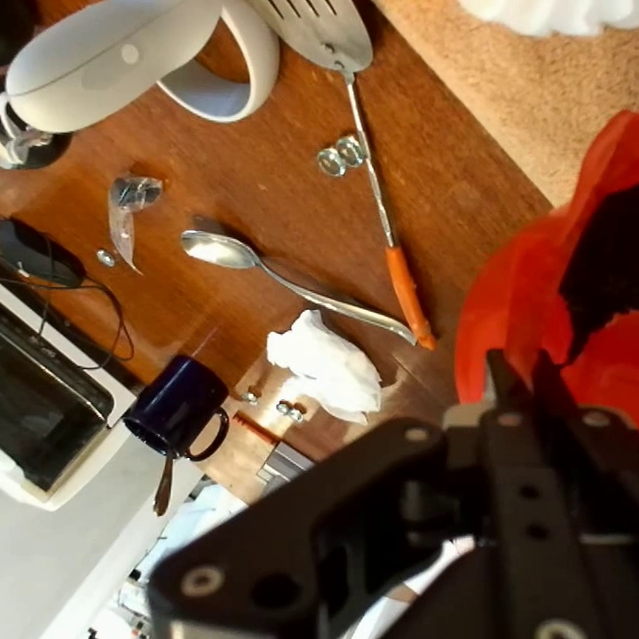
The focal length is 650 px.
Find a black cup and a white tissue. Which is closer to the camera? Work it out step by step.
Black cup: at (178, 402), depth ≈ 76.7 cm
White tissue: at (332, 366), depth ≈ 57.5 cm
Depths: 57.5 < 76.7
Closer: white tissue
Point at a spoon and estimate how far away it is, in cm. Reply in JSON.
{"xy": [217, 249], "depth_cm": 52.9}
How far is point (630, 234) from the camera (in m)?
0.20
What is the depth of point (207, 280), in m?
0.62
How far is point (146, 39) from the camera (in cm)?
31.0
